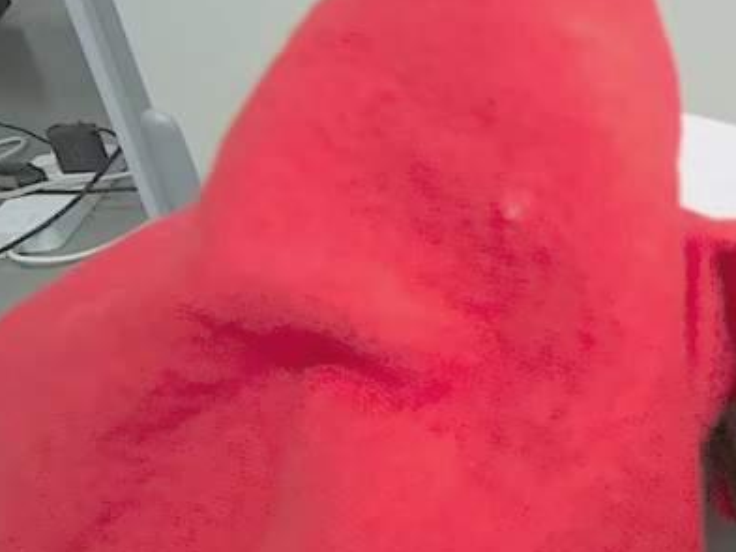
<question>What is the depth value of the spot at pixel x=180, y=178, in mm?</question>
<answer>The camera is 982 mm from the spot at pixel x=180, y=178.</answer>
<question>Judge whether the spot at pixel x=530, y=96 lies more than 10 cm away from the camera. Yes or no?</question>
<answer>No</answer>
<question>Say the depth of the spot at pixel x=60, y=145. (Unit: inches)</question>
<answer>It's 56.6 in away.</answer>
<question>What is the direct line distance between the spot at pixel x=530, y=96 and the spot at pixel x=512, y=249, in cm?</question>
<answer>The distance is about 1.4 cm.</answer>
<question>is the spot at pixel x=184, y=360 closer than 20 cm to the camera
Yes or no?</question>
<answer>Yes</answer>
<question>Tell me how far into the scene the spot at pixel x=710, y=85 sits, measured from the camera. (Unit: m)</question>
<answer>The spot at pixel x=710, y=85 sits about 0.627 m away.</answer>
